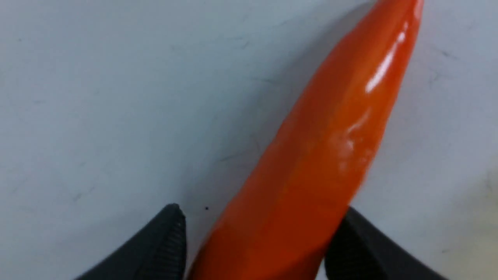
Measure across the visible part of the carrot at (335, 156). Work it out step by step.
Actual size ≈ 2.5 cm
Edges: (281, 125), (365, 174)
Size in pixels = √((365 - 281)² + (174 - 125)²) = 97 px
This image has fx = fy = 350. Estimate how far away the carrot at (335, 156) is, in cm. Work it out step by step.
Depth = focal length · actual size / size in pixels = 350 · 2.5 / 97 = 9.0 cm
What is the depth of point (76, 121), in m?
0.12
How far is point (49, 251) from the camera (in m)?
0.14
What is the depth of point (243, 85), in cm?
11.3
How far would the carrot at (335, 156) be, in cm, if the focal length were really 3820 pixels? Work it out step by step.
Depth = focal length · actual size / size in pixels = 3820 · 2.5 / 97 = 98.5 cm
